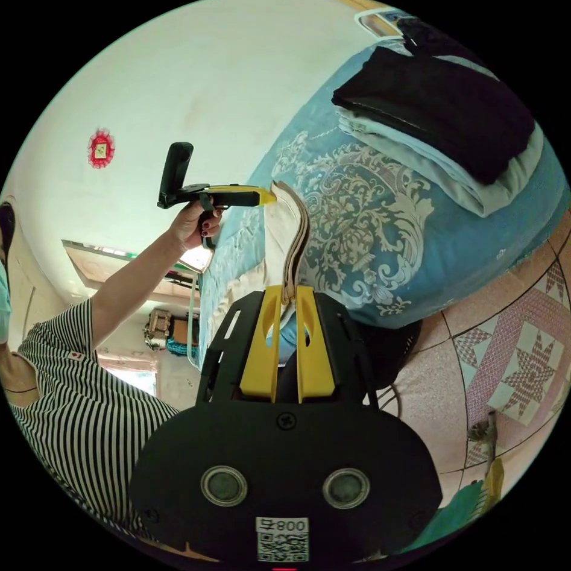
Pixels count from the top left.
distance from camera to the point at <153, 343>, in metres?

2.36 metres

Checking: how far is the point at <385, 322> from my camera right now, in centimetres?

30 centimetres

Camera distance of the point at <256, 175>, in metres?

0.88 metres

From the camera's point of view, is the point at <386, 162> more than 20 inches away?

no

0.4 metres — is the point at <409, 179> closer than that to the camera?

yes

